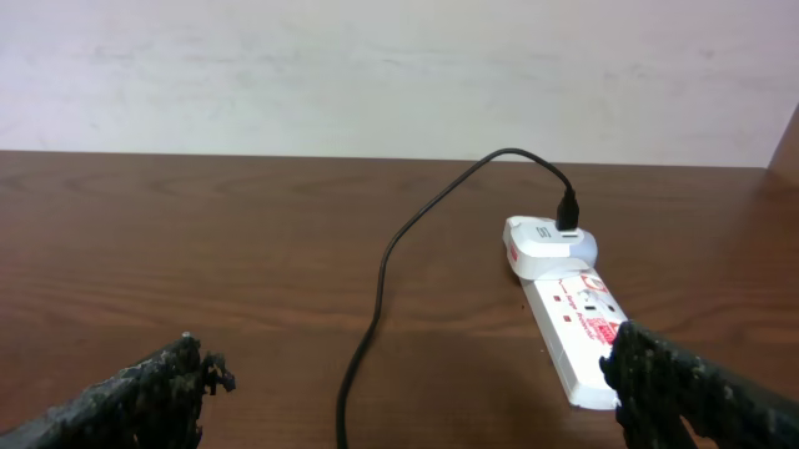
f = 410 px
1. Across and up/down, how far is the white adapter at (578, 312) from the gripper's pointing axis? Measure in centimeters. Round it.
right 14 and down 12
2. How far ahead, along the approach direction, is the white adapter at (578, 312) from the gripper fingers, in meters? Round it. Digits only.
0.18
